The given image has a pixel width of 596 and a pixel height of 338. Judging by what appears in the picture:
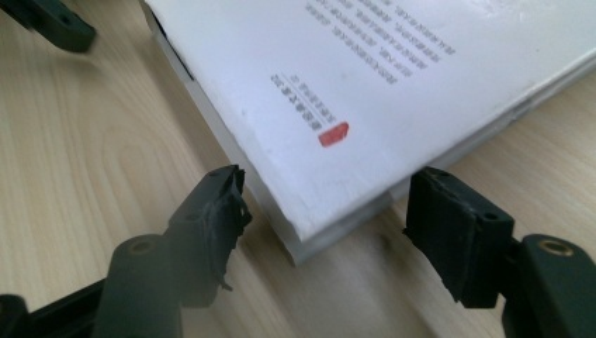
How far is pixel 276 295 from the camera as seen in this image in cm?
10.2

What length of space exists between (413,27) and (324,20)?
4.2 centimetres

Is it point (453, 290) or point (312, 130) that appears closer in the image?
point (453, 290)

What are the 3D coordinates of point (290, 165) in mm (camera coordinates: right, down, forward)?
(-2, -1, 96)

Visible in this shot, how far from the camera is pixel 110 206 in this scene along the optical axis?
118mm

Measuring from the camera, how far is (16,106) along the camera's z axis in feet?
0.469

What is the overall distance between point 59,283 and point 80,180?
1.58 inches

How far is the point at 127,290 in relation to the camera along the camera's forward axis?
0.052 meters

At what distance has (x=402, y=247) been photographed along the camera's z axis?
0.365 feet

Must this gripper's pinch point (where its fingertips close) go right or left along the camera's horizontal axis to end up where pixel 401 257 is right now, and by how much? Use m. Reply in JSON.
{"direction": "right", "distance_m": 0.028}

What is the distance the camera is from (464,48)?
11.9cm

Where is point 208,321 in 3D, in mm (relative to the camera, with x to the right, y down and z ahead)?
(-29, 49, 98)

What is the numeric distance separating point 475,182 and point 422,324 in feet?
0.201

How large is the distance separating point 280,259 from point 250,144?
46mm

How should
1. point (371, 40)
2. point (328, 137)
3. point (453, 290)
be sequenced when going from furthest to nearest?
point (371, 40), point (328, 137), point (453, 290)

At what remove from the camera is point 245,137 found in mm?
86

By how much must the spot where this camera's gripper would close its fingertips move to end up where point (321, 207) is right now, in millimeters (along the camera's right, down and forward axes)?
(-2, 5, -21)

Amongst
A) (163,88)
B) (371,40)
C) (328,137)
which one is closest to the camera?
(328,137)

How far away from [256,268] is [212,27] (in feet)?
0.288

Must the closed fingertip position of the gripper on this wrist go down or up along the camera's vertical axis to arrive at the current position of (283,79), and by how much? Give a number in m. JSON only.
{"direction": "up", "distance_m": 0.039}

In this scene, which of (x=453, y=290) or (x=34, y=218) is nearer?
(x=453, y=290)

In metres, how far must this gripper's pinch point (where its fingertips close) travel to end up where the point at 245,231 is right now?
0.033

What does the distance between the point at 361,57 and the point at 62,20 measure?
0.131 m

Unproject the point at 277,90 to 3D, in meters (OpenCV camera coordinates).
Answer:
(-0.007, -0.028, 0.109)

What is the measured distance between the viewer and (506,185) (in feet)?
0.407

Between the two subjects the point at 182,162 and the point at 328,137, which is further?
the point at 182,162

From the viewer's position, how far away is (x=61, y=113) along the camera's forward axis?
14.1 centimetres
